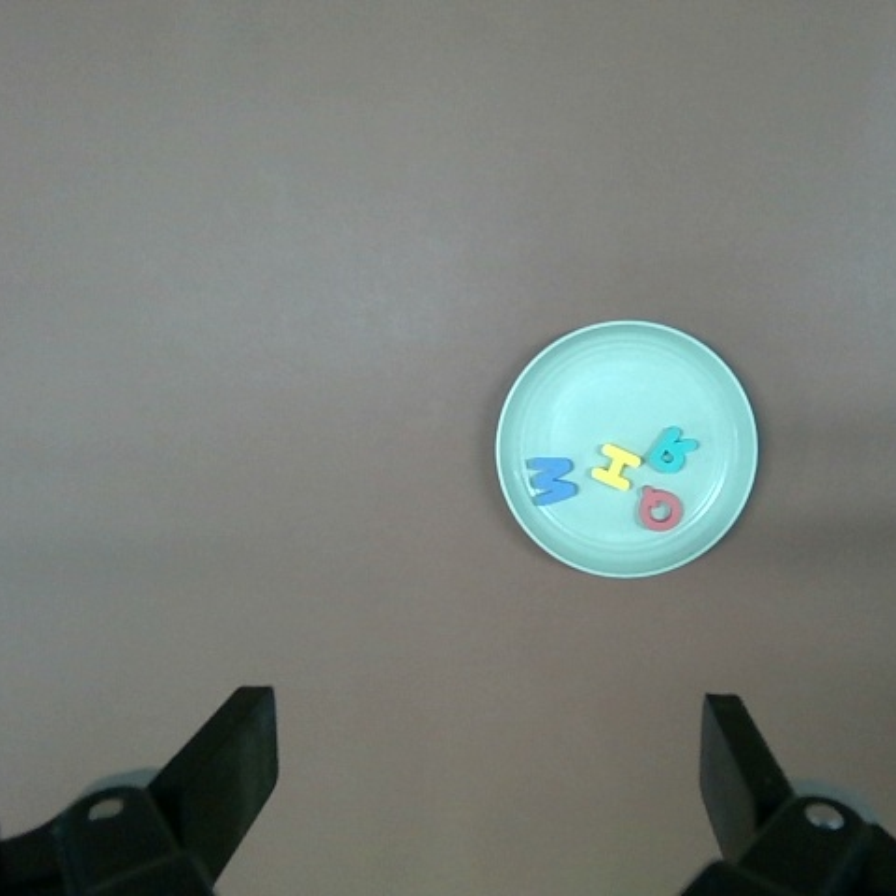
**how far should the hand go to the side and up or down to be in front of the mint green plate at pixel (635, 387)
[A] left by 3 inches; up by 3 inches [B] left by 3 inches; down by 3 inches [C] right by 3 inches; up by 3 inches [D] right by 3 inches; down by 3 inches**
[C]

**Would the gripper still be short of the mint green plate after advancing 7.4 inches in the direction it points?
[A] Yes [B] No**
[A]

